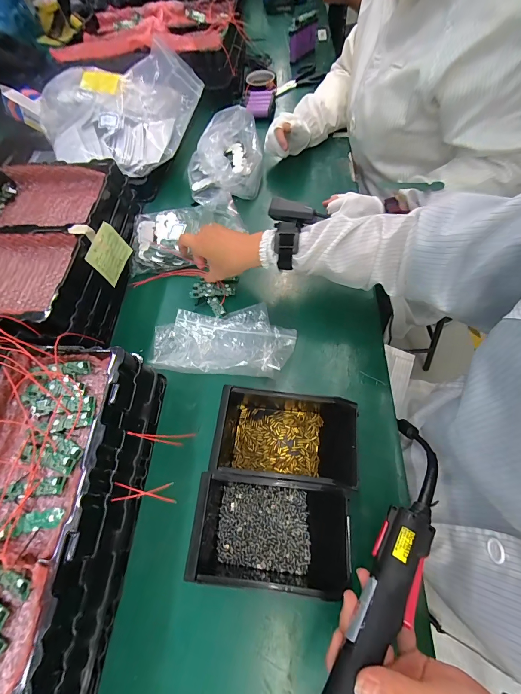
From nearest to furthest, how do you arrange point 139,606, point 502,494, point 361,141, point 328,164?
point 502,494 < point 139,606 < point 361,141 < point 328,164

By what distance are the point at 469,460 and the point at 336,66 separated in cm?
84.0

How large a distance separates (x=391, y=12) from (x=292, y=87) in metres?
0.424

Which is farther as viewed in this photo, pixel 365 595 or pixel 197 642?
pixel 197 642

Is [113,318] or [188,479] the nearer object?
[188,479]

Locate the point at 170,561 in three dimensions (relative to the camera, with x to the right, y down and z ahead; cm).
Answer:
(-11.9, 28.4, 40.3)

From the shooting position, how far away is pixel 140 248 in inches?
23.39

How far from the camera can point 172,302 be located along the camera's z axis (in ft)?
1.905

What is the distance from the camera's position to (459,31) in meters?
0.415

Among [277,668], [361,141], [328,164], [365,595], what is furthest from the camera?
[328,164]

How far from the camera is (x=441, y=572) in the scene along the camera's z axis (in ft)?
1.124

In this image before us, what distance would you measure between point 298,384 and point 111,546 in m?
0.315

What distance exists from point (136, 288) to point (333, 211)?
1.302ft

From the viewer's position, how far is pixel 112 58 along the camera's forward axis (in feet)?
2.480

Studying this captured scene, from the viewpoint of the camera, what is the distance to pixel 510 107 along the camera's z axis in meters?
0.434

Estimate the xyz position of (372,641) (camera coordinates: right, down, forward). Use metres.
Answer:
(0.094, 0.247, 0.257)

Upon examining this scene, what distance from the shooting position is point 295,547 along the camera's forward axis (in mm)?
371

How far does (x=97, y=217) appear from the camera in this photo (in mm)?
658

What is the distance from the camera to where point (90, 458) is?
338 mm

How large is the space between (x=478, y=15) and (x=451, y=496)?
61.9 centimetres

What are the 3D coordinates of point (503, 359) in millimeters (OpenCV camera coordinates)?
(199, 10, 250)

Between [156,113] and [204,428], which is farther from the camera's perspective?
[156,113]

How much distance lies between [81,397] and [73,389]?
18mm
